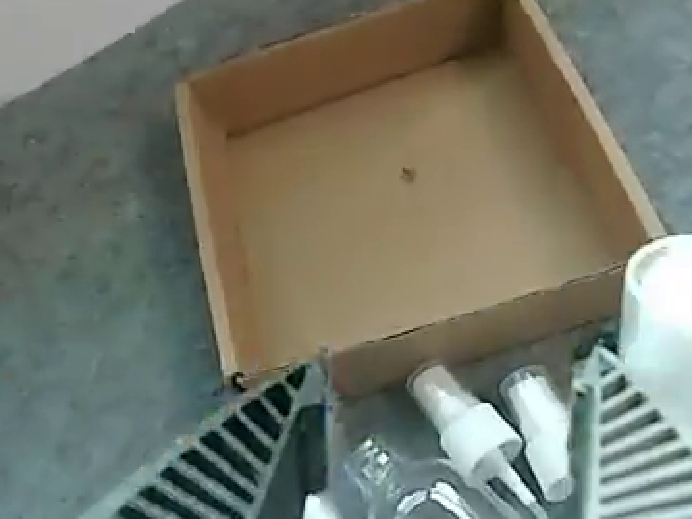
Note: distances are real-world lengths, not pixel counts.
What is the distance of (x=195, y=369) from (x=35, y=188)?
0.461 ft

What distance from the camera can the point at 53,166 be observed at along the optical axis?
0.426 m

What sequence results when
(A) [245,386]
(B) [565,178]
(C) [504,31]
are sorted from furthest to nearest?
1. (C) [504,31]
2. (B) [565,178]
3. (A) [245,386]

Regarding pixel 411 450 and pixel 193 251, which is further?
pixel 193 251

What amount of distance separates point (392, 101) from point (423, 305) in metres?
0.109

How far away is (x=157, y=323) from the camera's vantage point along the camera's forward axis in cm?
36.2

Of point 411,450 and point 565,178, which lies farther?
point 565,178

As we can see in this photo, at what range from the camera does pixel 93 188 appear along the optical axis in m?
0.412

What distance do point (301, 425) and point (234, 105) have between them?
0.288 meters

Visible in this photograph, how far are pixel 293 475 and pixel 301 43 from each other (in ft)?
0.936

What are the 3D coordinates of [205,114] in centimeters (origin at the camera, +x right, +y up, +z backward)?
(-6.3, 6.5, -38.9)

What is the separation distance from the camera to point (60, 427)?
345mm

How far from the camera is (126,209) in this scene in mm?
400

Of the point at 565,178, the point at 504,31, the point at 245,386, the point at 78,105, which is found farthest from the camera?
the point at 78,105

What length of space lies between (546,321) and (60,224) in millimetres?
228

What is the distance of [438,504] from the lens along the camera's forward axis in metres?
0.296

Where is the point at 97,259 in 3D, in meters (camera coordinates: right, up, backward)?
(-0.110, 0.000, -0.387)

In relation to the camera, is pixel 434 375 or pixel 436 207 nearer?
pixel 434 375

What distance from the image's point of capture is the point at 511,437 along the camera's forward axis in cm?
28.6

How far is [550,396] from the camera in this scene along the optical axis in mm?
292

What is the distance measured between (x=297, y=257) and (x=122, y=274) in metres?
0.080

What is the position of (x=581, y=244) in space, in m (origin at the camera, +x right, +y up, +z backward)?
(0.091, 0.006, -0.336)

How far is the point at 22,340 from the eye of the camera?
373mm
